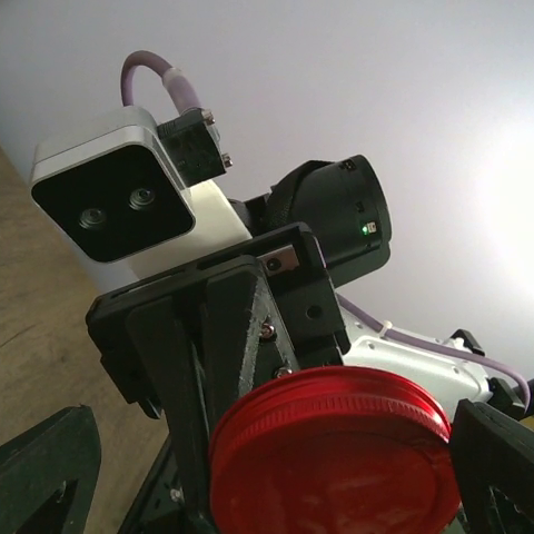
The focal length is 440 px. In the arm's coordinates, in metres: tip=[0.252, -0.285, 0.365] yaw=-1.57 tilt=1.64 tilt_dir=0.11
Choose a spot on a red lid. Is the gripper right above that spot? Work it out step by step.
Red lid: at (328, 450)
Where the gripper would land: (275, 429)
Gap right in the image ≈ 0.010 m
Gap up in the image ≈ -0.002 m
Image right, in the arm's axes = (cos(yaw), sin(yaw)) = (cos(-1.57), sin(-1.57)) = (0.001, -1.000)
Image up, in the arm's axes = (-sin(yaw), cos(yaw)) = (1.000, 0.001)
Move = gap right * image right + gap up * image up = 0.010 * (0.001, -1.000) + (-0.002) * (1.000, 0.001) = (-0.002, -0.010) m
New position = tip + move = (0.252, -0.285) + (-0.002, -0.010) = (0.250, -0.295) m
Distance to move = sqrt((-0.002)^2 + (-0.010)^2) = 0.010 m
Lined up (within 0.02 m)? 0.010 < 0.02, so yes
